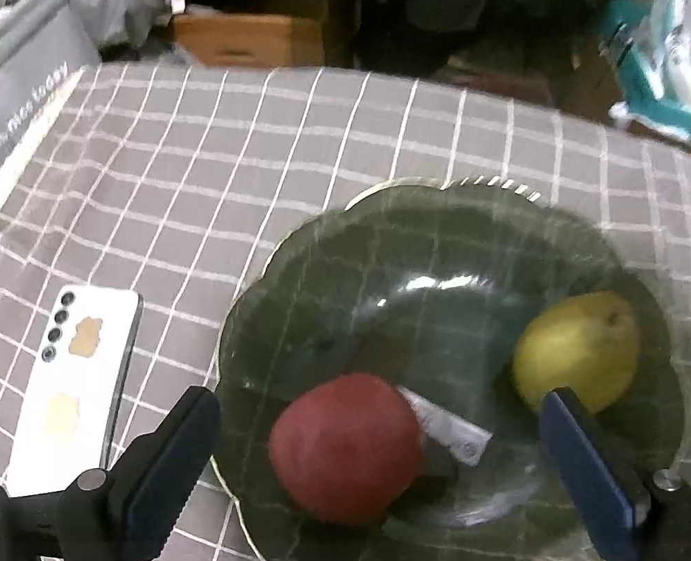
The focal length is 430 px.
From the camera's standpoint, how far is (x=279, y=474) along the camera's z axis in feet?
0.548

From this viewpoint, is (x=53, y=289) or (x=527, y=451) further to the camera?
(x=53, y=289)

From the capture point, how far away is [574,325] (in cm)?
16.8

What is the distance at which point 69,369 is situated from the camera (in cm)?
23.4

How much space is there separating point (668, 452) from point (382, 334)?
17.5 centimetres

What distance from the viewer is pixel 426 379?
0.778ft

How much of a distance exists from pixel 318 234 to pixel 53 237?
23.2cm

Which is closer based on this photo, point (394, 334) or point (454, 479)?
point (454, 479)

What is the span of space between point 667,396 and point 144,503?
0.226m

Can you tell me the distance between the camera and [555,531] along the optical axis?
0.184m

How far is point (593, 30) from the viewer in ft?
1.519

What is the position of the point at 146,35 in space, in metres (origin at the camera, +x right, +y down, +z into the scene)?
(-0.352, -0.417, 0.587)

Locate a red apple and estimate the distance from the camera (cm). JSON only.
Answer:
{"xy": [347, 449], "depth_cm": 16.3}

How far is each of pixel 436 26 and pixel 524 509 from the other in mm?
515

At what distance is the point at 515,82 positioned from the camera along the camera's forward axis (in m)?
0.663

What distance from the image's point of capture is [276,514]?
0.193 m

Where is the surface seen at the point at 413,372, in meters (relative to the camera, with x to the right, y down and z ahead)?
(0.039, 0.053, 0.240)

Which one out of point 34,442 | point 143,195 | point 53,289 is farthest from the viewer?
point 143,195
